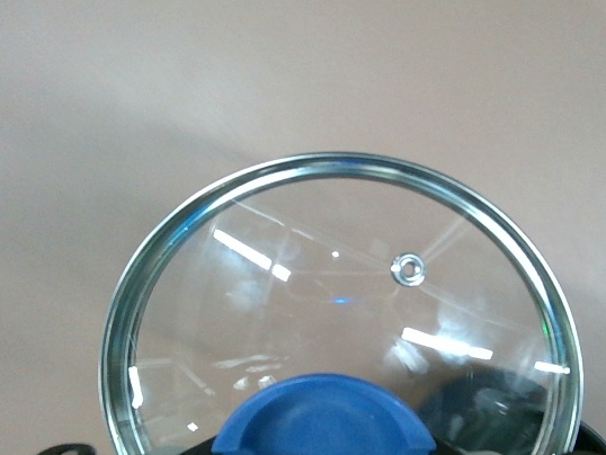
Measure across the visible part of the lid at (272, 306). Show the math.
Physical span ≈ 17.6 cm
Endpoints: (111, 302), (569, 315)
Span in the image = √((569 - 111)² + (315 - 302)²) = 458 px
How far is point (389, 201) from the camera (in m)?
0.353
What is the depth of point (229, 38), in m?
0.368
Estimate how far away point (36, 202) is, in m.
0.393
